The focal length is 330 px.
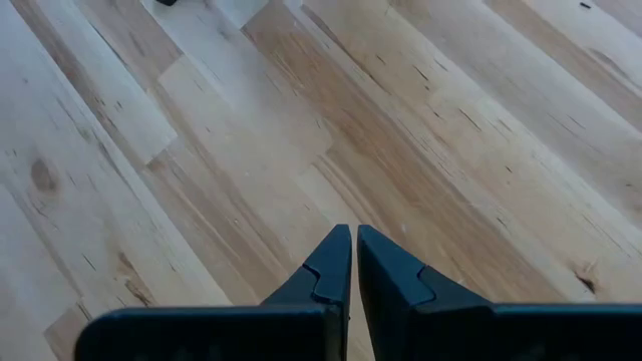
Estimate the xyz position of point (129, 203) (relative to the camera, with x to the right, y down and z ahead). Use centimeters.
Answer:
(-14.7, 1.5, 24.3)

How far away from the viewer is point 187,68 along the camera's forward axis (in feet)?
0.818

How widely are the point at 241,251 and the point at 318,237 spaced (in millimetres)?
55

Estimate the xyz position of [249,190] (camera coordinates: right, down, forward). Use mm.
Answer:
(-53, 5, 229)

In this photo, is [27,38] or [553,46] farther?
[27,38]

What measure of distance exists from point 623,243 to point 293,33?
0.248 metres

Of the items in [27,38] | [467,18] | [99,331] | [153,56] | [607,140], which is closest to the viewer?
[99,331]

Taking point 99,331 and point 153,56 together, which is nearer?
point 99,331

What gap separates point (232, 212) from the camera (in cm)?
22.8

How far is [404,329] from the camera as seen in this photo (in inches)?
2.48

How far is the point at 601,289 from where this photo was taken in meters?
0.184

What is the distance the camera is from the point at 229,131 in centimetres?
23.7

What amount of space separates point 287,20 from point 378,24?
0.067 m

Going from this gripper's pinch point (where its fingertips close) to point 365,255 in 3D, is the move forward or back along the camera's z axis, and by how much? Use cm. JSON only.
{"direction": "back", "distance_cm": 1.9}

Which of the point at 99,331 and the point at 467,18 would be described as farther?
the point at 467,18

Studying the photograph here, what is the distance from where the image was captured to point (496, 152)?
0.205m

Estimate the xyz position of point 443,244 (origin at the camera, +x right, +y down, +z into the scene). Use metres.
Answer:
(0.074, 0.038, 0.202)

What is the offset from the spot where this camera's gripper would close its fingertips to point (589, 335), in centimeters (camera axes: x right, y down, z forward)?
(1.8, -0.2, -7.4)

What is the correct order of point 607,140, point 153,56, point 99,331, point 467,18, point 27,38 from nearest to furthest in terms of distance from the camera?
point 99,331
point 607,140
point 467,18
point 153,56
point 27,38

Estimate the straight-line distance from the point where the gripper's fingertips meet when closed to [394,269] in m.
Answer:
0.036

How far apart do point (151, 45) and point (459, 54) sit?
0.764 feet

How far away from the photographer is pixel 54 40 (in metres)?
0.274

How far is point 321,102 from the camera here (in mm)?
228

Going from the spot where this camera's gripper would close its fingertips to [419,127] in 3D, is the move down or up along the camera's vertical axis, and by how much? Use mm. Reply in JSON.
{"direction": "up", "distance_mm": 55}

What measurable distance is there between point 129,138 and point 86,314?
13.3cm

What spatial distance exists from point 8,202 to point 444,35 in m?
0.358

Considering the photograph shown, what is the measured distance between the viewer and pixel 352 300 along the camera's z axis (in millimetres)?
207
